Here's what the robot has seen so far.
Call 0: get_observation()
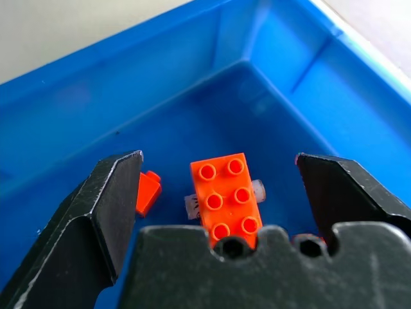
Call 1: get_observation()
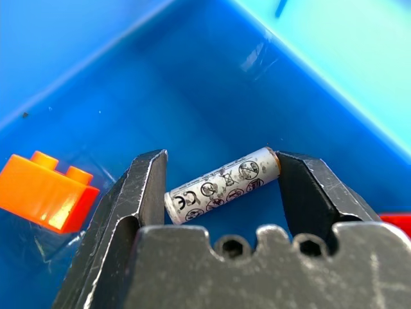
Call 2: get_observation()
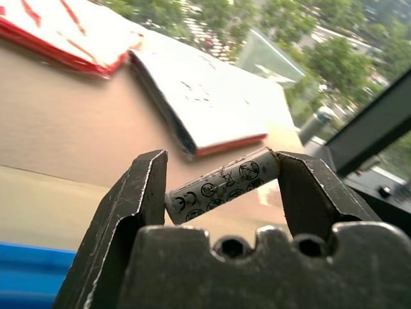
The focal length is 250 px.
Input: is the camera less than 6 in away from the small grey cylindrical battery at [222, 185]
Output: Yep
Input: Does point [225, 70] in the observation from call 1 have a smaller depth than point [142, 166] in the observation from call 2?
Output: Nope
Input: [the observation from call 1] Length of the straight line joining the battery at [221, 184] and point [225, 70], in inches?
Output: Approximately 2.3 in
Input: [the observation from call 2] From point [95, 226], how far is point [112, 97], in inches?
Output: Approximately 10.8 in
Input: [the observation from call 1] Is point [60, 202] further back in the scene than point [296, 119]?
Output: Nope
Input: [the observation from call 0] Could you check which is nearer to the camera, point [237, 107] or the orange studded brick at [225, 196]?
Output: The orange studded brick at [225, 196]
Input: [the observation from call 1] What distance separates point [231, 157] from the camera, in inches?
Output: Approximately 4.4 in
